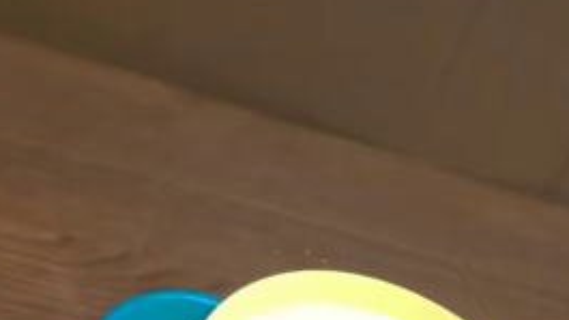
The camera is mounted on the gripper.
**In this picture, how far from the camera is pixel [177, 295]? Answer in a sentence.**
Pixel [177, 295] sits 34.1 cm from the camera.

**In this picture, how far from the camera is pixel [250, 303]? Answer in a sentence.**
Pixel [250, 303] sits 32.7 cm from the camera.

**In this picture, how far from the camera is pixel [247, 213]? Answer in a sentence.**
Pixel [247, 213] sits 46.9 cm from the camera.

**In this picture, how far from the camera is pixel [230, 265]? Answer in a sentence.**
Pixel [230, 265] sits 41.2 cm from the camera.

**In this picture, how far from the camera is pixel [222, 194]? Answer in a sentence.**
Pixel [222, 194] sits 47.8 cm from the camera.

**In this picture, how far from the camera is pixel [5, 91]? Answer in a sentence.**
Pixel [5, 91] sits 50.9 cm from the camera.

